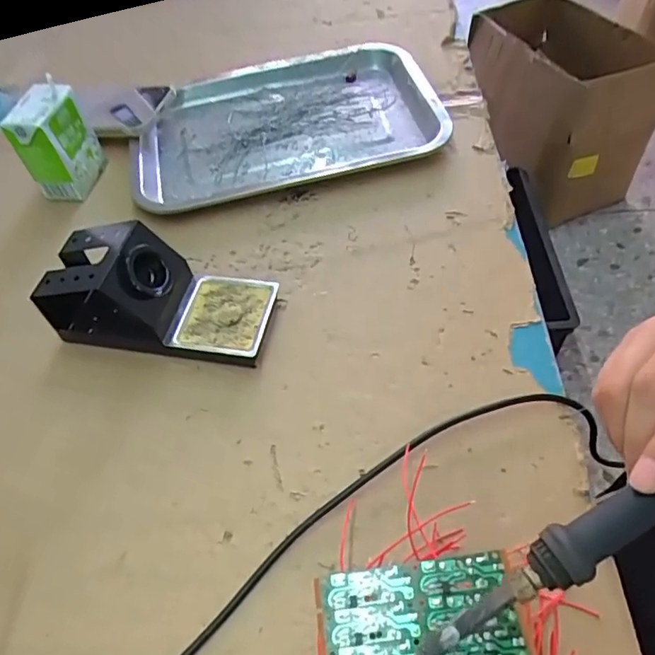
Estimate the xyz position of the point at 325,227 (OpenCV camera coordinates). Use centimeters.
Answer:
(-0.2, -8.8, 49.1)

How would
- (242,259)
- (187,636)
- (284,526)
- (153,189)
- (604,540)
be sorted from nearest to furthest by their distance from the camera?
(604,540)
(187,636)
(284,526)
(242,259)
(153,189)

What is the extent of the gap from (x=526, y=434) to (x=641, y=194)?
146.1 centimetres

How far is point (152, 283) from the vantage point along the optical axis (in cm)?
41.4

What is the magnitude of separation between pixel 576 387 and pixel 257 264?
982 millimetres

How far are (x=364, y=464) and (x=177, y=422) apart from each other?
0.448 ft

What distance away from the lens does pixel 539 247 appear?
118.5 centimetres

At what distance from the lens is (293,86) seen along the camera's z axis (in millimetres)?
619

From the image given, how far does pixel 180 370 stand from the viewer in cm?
41.6

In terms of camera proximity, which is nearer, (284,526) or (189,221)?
(284,526)

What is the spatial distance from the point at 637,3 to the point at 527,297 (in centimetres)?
219.1

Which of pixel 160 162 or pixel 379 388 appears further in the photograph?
pixel 160 162

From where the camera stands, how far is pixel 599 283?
4.508 feet

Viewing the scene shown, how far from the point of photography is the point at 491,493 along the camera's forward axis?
1.129 ft

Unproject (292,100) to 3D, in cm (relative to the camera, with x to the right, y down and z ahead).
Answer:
(-3.8, -24.4, 59.7)

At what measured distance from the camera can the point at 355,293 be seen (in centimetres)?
44.7

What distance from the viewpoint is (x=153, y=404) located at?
0.404 m

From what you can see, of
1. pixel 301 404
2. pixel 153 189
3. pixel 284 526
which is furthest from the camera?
pixel 153 189

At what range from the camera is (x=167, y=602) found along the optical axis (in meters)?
0.325

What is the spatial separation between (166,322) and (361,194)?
0.213 meters

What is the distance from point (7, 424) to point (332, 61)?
485 mm

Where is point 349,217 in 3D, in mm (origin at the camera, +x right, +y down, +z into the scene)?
(20, -97, 494)

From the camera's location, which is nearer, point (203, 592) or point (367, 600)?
point (367, 600)
